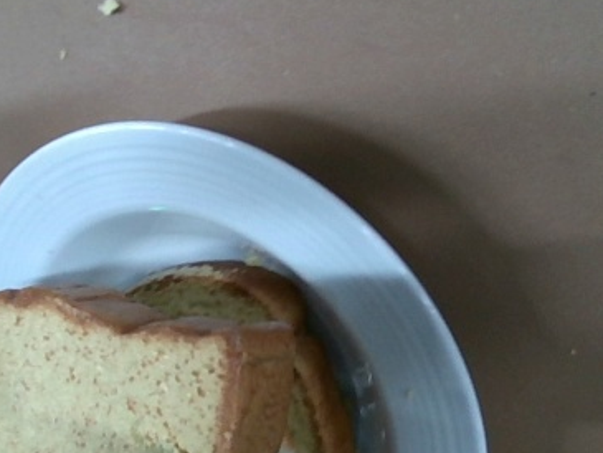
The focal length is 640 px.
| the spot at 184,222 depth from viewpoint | 21 cm |
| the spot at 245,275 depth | 20 cm |
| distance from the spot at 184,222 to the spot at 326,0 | 8 cm |
